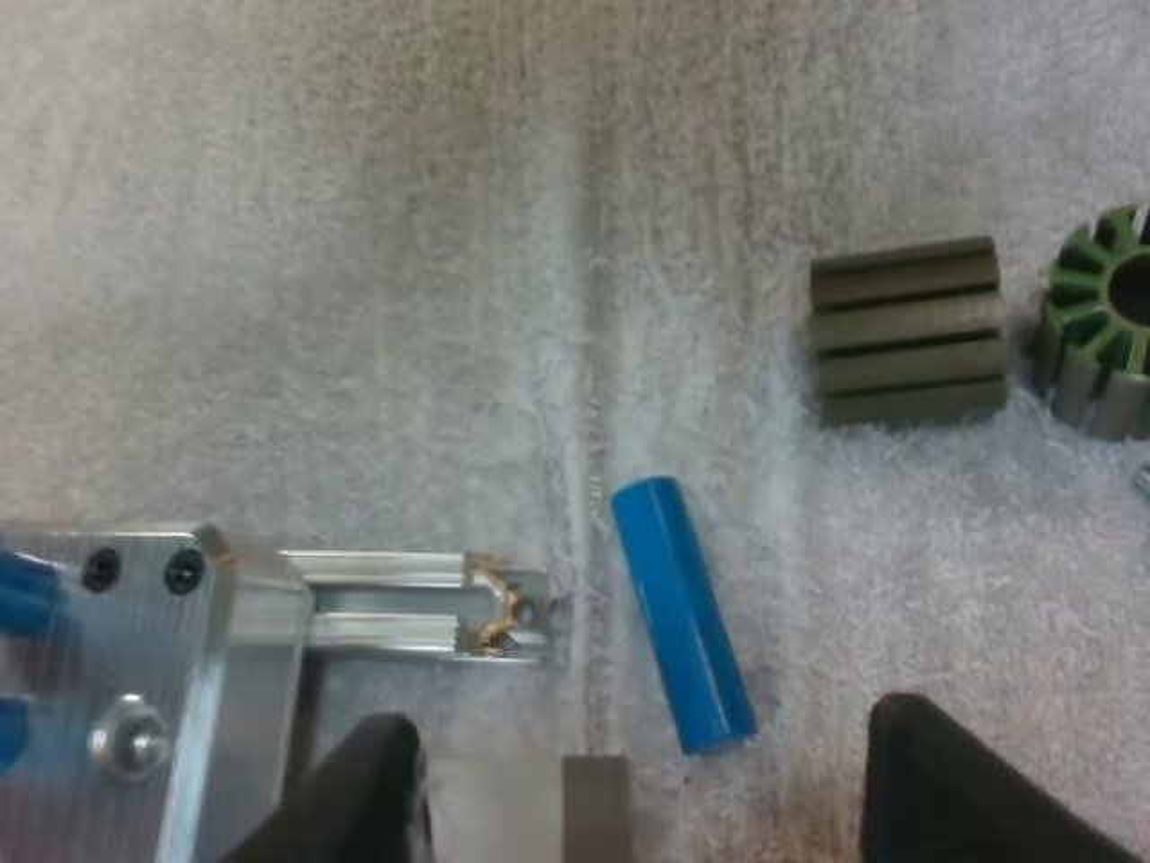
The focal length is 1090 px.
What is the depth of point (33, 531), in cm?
26.1
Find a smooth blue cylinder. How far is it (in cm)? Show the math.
Pixel: (712, 711)
Edge pixels: (644, 480), (722, 745)
Span in the image = √((722 - 644)² + (745 - 480)²) = 276 px
True span ≈ 6.5 cm
Depth = focal length × true span / span in the image = 1090 × 6.5 / 276 = 25.7 cm
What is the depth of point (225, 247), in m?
0.35
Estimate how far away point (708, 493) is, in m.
0.28
